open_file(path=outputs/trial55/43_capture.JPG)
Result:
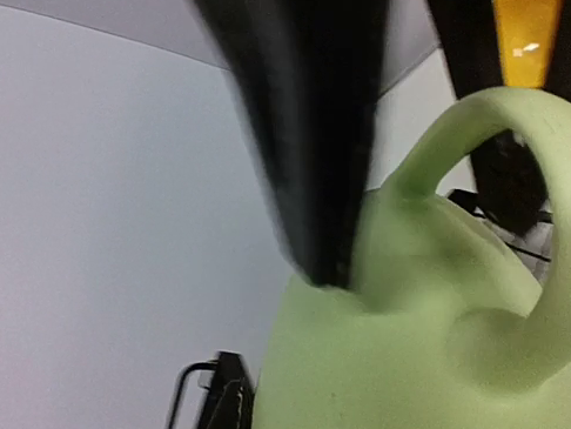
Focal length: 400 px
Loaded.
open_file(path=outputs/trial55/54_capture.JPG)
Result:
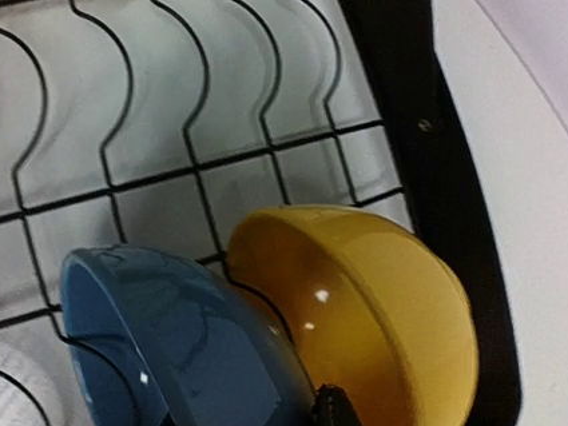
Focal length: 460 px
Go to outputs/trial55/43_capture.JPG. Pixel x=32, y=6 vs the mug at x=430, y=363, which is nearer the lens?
the mug at x=430, y=363

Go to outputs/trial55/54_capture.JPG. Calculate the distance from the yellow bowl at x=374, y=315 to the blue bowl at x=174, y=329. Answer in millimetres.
58 mm

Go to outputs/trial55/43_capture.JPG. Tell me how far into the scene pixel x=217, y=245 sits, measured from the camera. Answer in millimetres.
577 mm

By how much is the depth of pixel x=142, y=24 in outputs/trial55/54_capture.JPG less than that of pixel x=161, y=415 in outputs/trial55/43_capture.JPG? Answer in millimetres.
278 mm

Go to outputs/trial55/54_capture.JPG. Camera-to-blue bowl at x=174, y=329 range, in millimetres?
82 mm

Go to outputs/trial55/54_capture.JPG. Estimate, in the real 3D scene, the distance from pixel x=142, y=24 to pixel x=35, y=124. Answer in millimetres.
65 mm

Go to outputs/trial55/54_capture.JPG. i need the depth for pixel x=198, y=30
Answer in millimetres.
195 mm

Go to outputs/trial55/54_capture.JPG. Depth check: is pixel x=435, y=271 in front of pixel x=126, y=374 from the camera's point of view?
yes

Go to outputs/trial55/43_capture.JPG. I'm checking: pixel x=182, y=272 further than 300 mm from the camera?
yes

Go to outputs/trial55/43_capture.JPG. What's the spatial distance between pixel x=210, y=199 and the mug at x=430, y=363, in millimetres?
563 mm

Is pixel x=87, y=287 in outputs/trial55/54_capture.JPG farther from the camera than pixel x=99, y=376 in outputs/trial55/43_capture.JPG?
no

